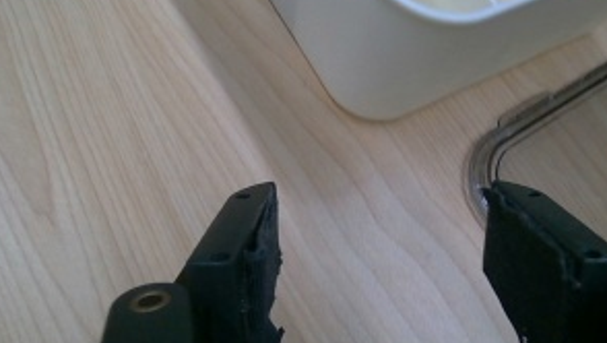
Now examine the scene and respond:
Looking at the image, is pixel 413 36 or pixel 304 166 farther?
pixel 304 166

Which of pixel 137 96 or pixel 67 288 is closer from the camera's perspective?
pixel 67 288

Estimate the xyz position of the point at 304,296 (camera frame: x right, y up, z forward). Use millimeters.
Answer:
(1, -47, 169)

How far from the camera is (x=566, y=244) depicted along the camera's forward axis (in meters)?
0.068

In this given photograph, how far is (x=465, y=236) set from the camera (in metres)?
0.189

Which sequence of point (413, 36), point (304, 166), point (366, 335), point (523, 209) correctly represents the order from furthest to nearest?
point (304, 166)
point (366, 335)
point (413, 36)
point (523, 209)

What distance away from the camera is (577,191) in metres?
0.206

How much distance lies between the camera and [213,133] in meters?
0.189

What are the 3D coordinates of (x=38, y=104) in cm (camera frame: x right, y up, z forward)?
(-10.1, 2.6, 18.2)

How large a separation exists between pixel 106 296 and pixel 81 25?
0.373 ft

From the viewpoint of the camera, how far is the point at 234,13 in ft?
0.700

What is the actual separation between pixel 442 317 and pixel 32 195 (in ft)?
0.525

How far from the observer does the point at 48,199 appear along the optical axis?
0.169 m

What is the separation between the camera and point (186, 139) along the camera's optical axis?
18.6cm

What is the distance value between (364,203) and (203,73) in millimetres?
89

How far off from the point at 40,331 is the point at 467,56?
17.7 centimetres

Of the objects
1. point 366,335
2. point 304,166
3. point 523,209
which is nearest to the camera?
point 523,209

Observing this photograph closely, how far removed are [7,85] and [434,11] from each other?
16.1 centimetres

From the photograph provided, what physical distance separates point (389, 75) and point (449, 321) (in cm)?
9.9

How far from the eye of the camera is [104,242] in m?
0.166

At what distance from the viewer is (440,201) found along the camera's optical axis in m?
0.193

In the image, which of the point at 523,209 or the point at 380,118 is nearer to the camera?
the point at 523,209

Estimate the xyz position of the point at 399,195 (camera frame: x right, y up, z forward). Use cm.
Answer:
(4.2, -1.0, 19.1)
